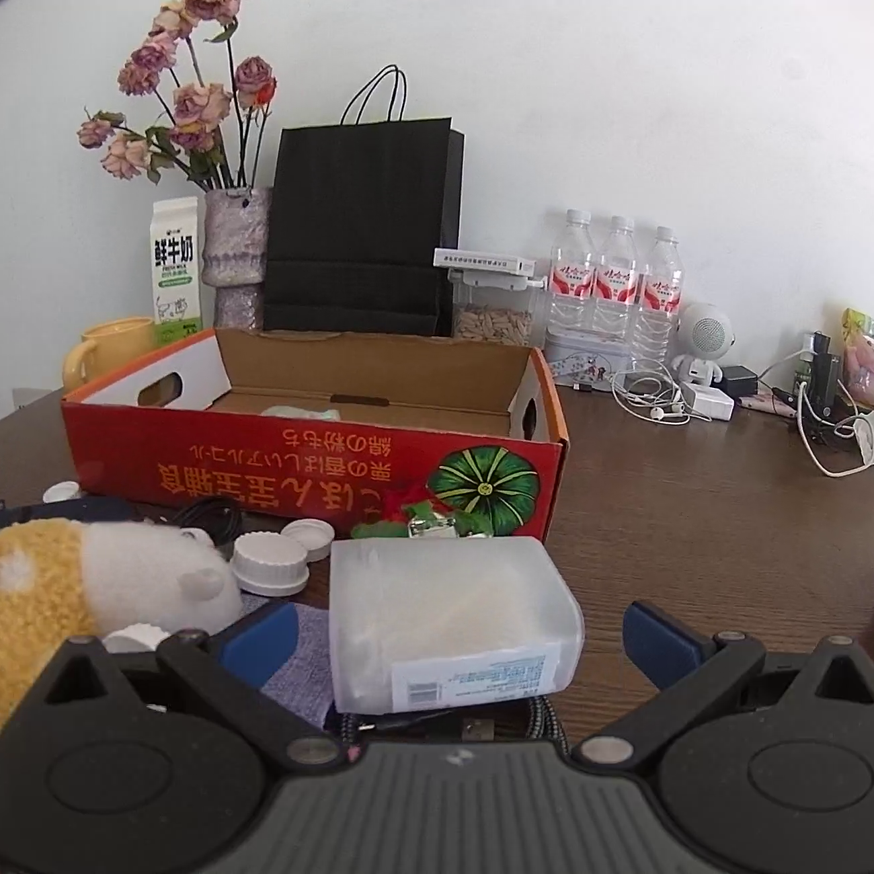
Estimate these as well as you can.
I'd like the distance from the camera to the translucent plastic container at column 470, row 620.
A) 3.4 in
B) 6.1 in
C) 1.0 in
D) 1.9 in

B) 6.1 in

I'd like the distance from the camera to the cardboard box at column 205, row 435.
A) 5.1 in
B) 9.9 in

B) 9.9 in

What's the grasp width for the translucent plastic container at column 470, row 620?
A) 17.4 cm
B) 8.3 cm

B) 8.3 cm

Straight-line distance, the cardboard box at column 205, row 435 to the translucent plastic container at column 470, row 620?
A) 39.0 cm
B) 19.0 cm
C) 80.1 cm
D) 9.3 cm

B) 19.0 cm

